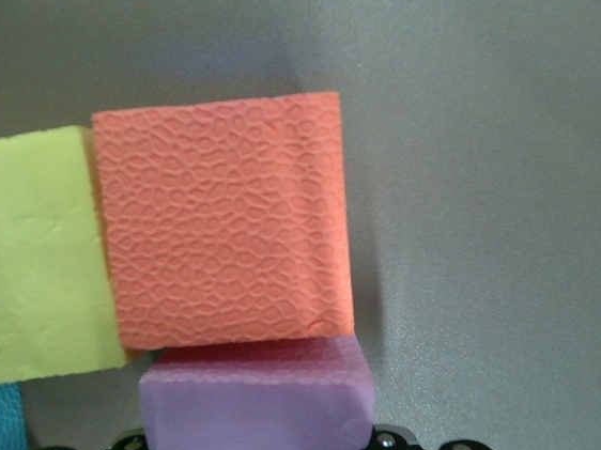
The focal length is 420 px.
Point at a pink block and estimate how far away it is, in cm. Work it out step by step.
Position in the image: (258, 418)
Edges: (145, 434), (374, 417)
Size in the image = sqrt((374 - 145)^2 + (434 - 417)^2) = 230 px
Real size ≈ 5.8 cm
Depth = focal length * real size / size in the image = 420 * 5.8 / 230 = 10.6 cm
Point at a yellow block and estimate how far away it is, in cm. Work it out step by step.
Position in the image: (18, 259)
Edges: (10, 138), (44, 376)
Size in the image = sqrt((44 - 10)^2 + (376 - 138)^2) = 240 px
Real size ≈ 6.3 cm
Depth = focal length * real size / size in the image = 420 * 6.3 / 240 = 11.0 cm
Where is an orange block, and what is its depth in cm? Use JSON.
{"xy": [220, 221], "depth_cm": 10.1}
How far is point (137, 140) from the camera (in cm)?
10.0
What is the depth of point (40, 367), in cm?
11.0
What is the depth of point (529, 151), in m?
0.159
